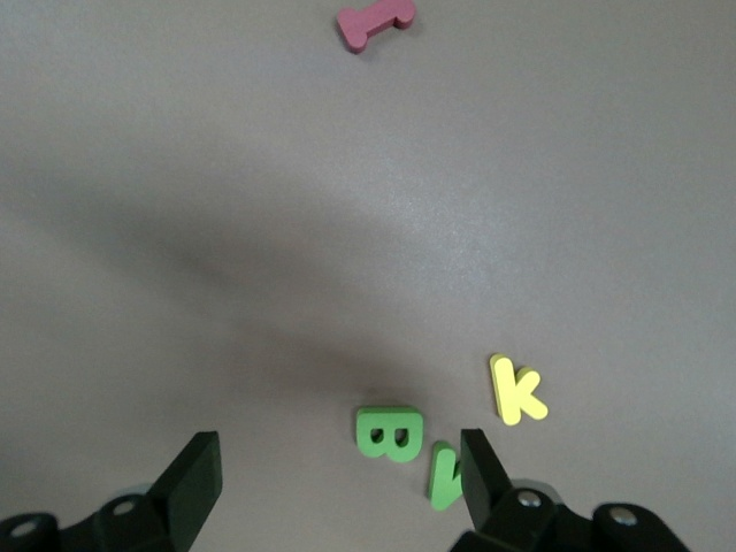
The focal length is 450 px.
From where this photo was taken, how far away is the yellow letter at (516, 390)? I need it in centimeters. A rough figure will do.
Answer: 21
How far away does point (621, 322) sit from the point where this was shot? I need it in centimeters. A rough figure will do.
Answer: 22
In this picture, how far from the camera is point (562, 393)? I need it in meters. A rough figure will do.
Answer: 0.22
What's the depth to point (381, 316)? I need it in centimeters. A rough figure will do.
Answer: 21
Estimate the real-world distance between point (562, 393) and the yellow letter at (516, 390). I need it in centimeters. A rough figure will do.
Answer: 3
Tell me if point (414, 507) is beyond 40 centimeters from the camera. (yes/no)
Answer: no
